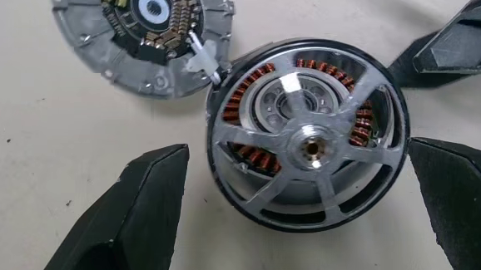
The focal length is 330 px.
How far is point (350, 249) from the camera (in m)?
0.140
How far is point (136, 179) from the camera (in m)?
0.073
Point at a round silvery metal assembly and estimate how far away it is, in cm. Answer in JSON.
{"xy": [307, 116], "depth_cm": 11.3}
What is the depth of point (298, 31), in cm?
21.4
